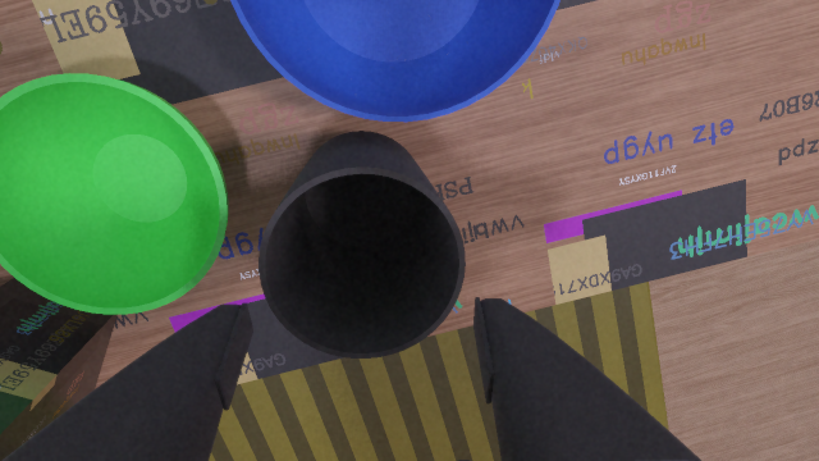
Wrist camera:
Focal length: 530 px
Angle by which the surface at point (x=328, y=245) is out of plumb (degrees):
2
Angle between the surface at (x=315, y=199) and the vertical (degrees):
90
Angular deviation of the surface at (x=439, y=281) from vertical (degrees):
1
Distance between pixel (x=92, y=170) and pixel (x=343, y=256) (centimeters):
10.3
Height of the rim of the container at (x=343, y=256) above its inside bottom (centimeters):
8.2
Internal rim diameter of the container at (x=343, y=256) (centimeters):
5.2
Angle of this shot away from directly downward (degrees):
19
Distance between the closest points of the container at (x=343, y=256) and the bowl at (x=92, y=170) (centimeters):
2.0
